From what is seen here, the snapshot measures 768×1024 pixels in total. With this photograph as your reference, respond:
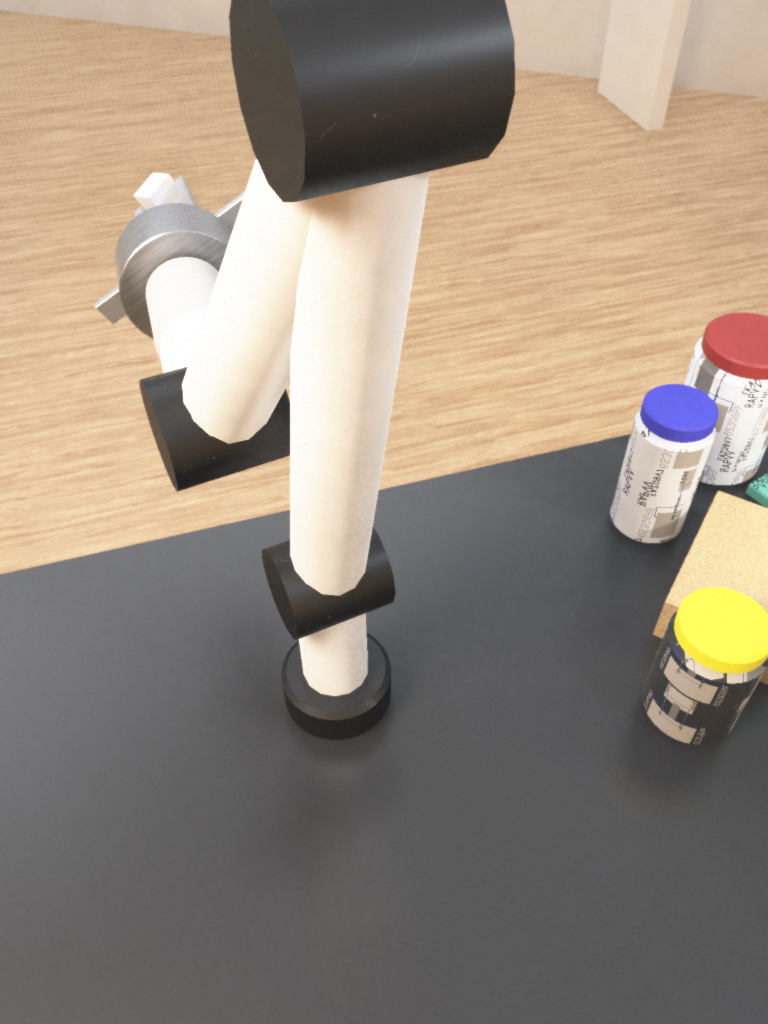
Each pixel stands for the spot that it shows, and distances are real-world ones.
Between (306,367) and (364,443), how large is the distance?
51 mm

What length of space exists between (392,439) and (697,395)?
4.069ft

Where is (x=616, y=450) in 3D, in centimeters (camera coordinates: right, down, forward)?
(21.7, -5.7, 80.0)

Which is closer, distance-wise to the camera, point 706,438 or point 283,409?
point 283,409

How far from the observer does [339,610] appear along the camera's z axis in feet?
1.650

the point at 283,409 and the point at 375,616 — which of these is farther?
the point at 375,616

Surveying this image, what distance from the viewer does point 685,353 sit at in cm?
207.5

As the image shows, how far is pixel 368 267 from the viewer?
11.15 inches

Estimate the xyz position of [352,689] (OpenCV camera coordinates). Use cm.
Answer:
(-2.1, 12.1, 58.3)

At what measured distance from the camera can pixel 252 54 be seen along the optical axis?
239 mm

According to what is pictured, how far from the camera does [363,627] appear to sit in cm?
55.0

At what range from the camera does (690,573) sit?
0.643m

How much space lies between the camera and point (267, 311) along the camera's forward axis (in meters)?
0.319

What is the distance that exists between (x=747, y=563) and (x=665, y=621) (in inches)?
3.10

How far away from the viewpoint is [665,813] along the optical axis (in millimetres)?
560

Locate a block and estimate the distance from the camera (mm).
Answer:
(157, 191), 611 mm

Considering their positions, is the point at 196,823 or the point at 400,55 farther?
the point at 196,823

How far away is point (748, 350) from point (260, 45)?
556 mm
